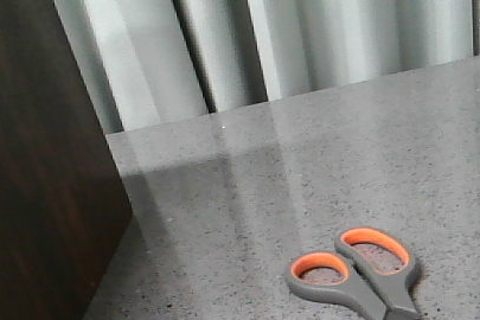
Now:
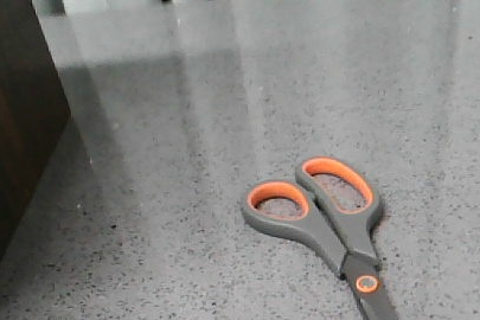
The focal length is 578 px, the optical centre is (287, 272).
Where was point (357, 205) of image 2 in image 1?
[395, 268]
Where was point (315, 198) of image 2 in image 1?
[355, 264]
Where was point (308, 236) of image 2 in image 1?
[349, 298]
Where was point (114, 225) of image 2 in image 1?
[170, 305]
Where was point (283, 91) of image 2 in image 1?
[320, 176]
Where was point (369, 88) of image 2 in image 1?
[400, 165]
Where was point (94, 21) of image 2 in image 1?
[149, 136]
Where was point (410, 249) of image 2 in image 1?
[451, 303]
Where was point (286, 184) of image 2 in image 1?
[326, 254]
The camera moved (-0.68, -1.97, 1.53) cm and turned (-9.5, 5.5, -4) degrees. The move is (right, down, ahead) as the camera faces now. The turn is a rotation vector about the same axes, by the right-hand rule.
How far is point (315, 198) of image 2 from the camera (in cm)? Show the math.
Same point in image 1: (355, 264)
Lens distortion: small
Without the rotation = (355, 264) rotated by (9.5, -5.5, 4) degrees = (304, 170)
Shift in y = 170 - 198 = -28 px
Pixels from centre = 170 - 272 = -102 px
Depth = (focal length · move down - pixels from centre · move ahead) / shift = (578 · (-1.97) - (-102) · 1.53) / (-28) = (-1138.66 - (-156.06)) / (-28) = -982.6 / (-28) = 35.1 cm
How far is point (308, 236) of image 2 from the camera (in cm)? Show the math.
Same point in image 1: (349, 298)
Lens distortion: small
Without the rotation = (349, 298) rotated by (9.5, -5.5, 4) degrees = (295, 204)
Shift in y = 204 - 236 = -32 px
Pixels from centre = 204 - 272 = -68 px
Depth = (focal length · move down - pixels from centre · move ahead) / shift = (578 · (-1.97) - (-68) · 1.53) / (-32) = (-1138.66 - (-104.04)) / (-32) = -1034.62 / (-32) = 32.3 cm
